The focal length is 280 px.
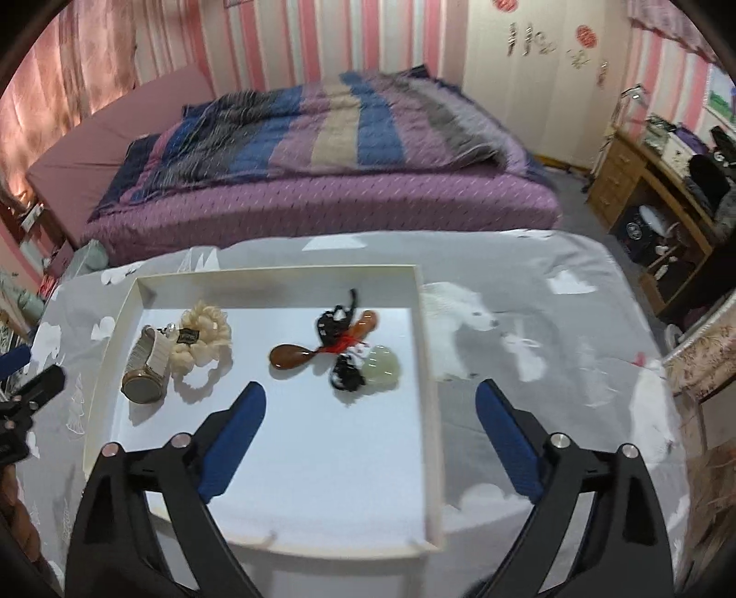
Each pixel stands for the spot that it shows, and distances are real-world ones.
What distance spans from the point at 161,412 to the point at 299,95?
172.6 cm

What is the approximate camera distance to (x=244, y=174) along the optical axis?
34.67 inches

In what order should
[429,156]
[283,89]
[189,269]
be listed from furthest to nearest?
[283,89]
[429,156]
[189,269]

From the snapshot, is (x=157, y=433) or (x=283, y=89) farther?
(x=283, y=89)

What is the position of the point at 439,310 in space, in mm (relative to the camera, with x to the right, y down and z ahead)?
(68, 8, 268)

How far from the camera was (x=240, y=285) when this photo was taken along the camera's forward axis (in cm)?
26.7

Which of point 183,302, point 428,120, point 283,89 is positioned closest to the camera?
point 183,302

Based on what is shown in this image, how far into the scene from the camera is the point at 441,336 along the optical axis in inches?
9.90

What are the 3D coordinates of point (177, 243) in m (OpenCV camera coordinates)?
(-0.768, -0.235, 0.932)

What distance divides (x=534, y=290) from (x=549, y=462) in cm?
26.2

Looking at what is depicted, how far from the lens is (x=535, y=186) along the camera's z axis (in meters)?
0.856

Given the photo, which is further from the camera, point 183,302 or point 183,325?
point 183,302

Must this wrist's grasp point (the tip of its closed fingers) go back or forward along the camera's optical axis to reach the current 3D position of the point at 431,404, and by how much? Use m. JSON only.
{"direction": "forward", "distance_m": 0.066}

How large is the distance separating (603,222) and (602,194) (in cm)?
22.3

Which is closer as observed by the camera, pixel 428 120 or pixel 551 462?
pixel 551 462

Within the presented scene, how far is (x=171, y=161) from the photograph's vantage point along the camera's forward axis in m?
1.028

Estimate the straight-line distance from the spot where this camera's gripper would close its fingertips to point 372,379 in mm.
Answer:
95

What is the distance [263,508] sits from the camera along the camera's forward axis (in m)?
0.167

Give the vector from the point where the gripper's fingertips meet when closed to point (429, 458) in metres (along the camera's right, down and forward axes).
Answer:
(0.044, 0.082, 0.058)

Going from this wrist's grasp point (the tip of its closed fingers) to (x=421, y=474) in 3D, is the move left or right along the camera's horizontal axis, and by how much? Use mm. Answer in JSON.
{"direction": "right", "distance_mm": 39}

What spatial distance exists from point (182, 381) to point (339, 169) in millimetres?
837

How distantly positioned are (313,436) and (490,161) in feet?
3.391

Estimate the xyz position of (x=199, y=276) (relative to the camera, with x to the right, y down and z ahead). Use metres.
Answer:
(-0.179, -0.027, 0.260)

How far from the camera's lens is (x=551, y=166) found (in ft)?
6.624

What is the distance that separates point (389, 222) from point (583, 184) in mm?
2306

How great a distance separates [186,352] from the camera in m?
0.208

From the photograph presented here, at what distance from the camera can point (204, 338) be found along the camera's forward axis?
228 millimetres
